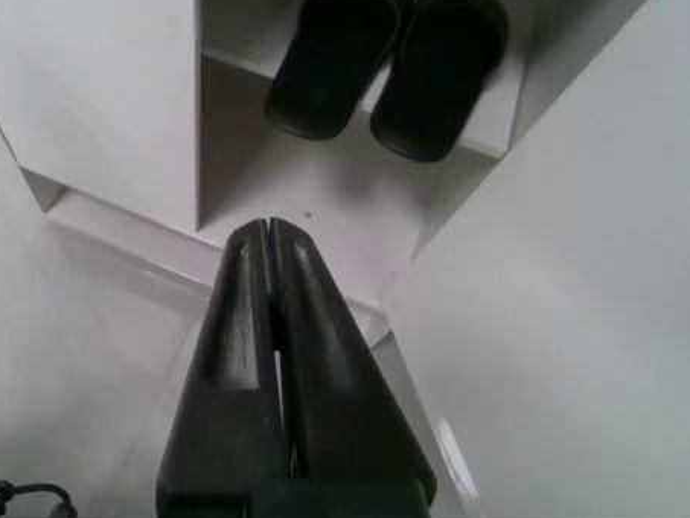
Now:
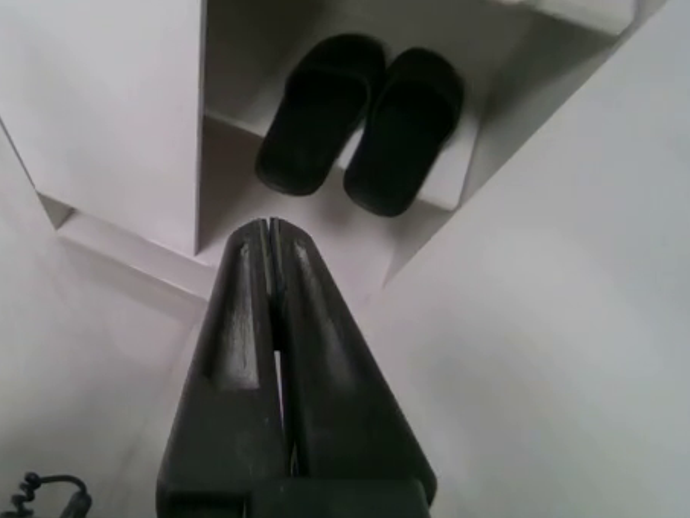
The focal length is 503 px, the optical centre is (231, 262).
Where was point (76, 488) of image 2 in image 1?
[58, 499]
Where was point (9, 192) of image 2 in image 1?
out of view
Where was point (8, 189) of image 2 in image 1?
out of view
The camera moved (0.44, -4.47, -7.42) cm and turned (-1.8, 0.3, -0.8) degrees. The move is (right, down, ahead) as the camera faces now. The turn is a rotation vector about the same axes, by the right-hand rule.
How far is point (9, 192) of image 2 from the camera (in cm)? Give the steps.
Match in image 1: out of view, so can't triangulate
Depth: about 88.0 cm
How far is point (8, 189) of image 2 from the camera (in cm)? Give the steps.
Match in image 1: out of view, so can't triangulate
Depth: about 88.3 cm
